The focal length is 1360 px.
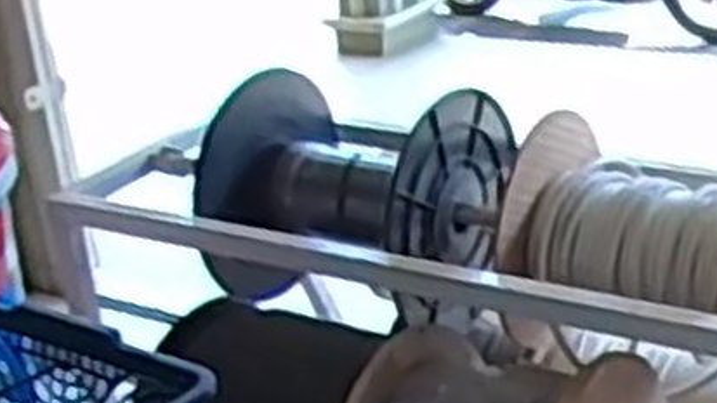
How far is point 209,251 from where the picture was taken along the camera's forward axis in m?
1.67

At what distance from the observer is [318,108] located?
1846 mm

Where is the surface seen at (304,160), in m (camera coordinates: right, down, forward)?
(-0.067, -0.051, 1.700)

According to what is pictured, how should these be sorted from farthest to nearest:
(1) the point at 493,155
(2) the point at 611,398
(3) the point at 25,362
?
(1) the point at 493,155 → (2) the point at 611,398 → (3) the point at 25,362

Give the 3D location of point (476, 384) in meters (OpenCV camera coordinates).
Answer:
(0.127, 0.196, 1.459)

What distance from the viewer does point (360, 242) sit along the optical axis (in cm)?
179.1

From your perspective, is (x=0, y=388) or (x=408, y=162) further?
(x=408, y=162)

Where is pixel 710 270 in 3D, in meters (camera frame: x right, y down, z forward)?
(0.363, 0.071, 1.404)

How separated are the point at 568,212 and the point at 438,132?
0.645 feet

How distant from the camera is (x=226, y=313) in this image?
168.1 centimetres

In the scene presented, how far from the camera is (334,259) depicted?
1.81 meters

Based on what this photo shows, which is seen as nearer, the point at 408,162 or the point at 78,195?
the point at 408,162

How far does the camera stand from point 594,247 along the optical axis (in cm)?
146.5

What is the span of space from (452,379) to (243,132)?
1.461ft

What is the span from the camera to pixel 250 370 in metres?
1.71

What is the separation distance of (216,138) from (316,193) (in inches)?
5.97

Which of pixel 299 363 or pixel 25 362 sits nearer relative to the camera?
pixel 25 362

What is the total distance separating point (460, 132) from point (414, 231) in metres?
0.15

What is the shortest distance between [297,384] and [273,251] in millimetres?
177

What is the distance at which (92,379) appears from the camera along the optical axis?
0.75 meters

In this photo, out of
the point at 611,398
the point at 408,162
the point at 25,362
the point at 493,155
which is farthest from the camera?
the point at 493,155

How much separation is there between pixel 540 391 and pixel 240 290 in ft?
1.72

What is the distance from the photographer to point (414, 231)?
1.56 metres
